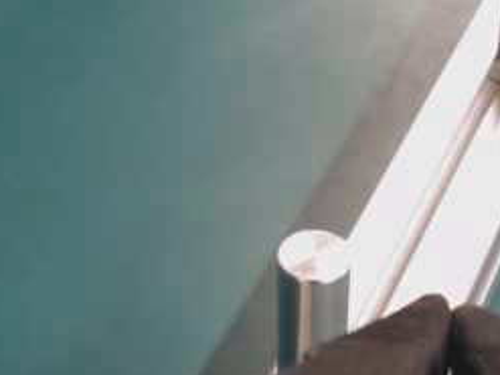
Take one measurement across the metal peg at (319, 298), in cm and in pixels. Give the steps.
True size ~ 1.1 cm
Edges: (278, 298), (349, 298)
Apparent size = 349 - 278 = 71 px
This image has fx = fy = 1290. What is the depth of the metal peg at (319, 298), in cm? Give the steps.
Distance = focal length * true size / apparent size = 1290 * 1.1 / 71 = 20.0 cm
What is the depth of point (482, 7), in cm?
36.9
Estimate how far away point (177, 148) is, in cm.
35.1
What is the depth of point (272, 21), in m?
0.393
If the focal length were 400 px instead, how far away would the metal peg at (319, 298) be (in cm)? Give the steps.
Distance = focal length * true size / apparent size = 400 * 1.1 / 71 = 6.2 cm
